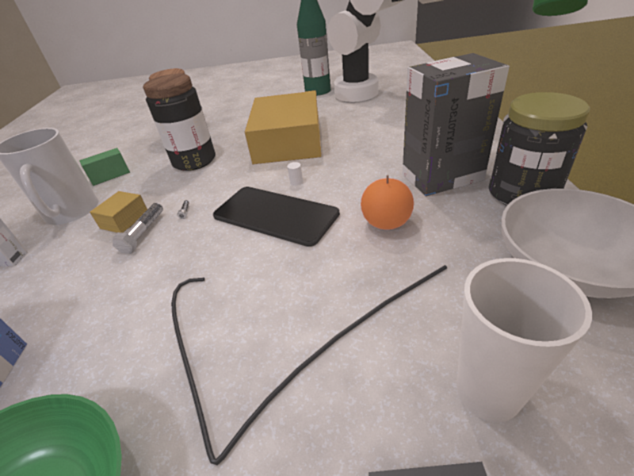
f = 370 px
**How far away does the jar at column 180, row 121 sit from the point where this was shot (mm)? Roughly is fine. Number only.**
555

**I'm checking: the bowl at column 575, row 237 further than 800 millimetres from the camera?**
Nope.

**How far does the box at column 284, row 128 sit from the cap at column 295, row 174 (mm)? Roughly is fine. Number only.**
87

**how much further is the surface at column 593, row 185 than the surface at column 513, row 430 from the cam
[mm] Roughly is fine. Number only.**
1739

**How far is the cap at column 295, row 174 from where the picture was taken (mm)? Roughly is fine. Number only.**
530

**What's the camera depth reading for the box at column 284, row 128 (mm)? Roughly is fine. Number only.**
567

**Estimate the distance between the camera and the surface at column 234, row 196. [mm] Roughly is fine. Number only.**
522

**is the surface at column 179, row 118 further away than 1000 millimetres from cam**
Nope.

